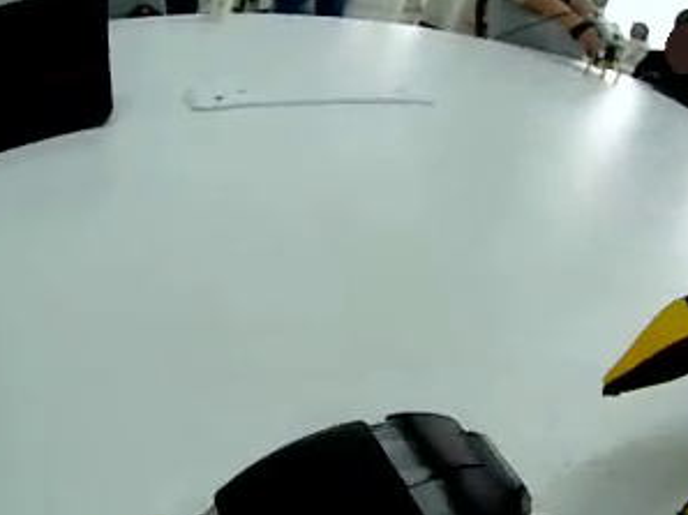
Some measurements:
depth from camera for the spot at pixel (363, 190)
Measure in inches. 14.9 in.
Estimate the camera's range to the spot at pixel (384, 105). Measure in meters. It's roughly 0.565 m from the lens.
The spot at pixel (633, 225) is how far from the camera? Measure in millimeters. Somewhere near 422 mm.
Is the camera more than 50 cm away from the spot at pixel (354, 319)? no
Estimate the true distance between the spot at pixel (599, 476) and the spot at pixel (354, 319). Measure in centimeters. roughly 14.7 cm
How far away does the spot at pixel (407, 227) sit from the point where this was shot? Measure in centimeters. Maybe 34.0 cm.
